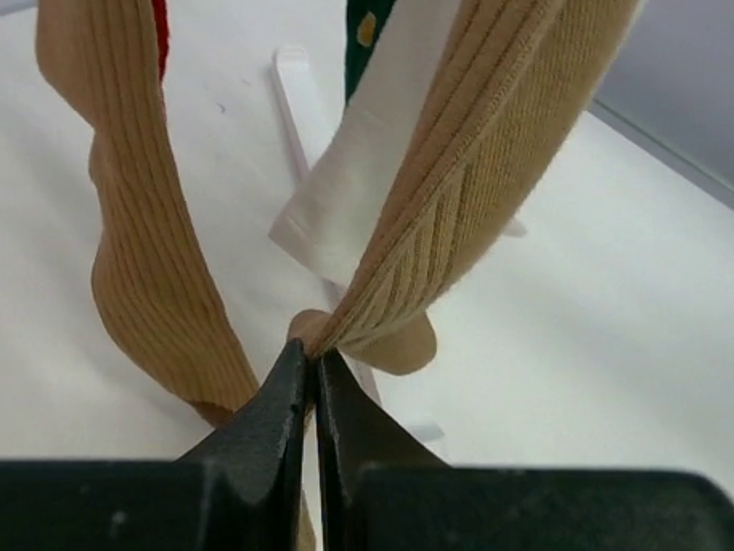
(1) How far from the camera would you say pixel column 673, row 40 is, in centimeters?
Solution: Estimated at 63.5 cm.
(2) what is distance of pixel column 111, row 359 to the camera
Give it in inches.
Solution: About 14.2 in from the camera.
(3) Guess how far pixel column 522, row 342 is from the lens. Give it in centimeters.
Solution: The camera is 43.2 cm from pixel column 522, row 342.
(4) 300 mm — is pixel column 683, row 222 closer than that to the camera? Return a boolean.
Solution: False
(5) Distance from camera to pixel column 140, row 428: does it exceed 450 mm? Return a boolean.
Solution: False
